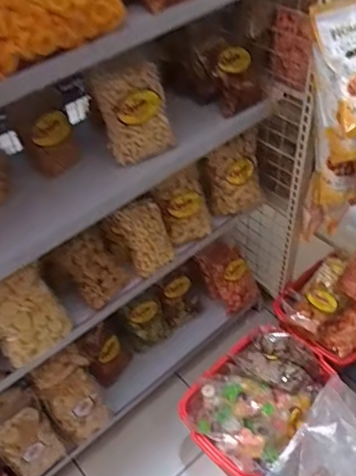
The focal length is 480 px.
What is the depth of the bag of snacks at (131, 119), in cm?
98.0
